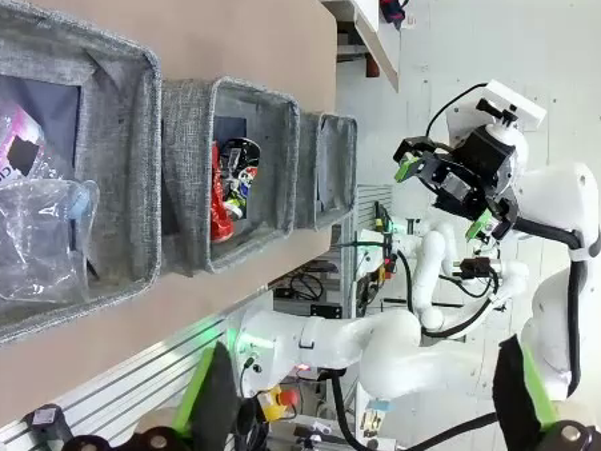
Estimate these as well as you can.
Q1. Is the spot at pixel (265, 123) at a shallower depth than the spot at pixel (477, 39)?
A1. yes

Q2. which is nearer, the spot at pixel (581, 52) or the spot at pixel (304, 350)
A2. spot at pixel (304, 350)

Q3. The spot at pixel (296, 59) or the spot at pixel (569, 40), which one's closer?
A3. spot at pixel (296, 59)

Q4. distance from camera to the spot at pixel (101, 384)? [inches] Digits only.
A4. 26.1

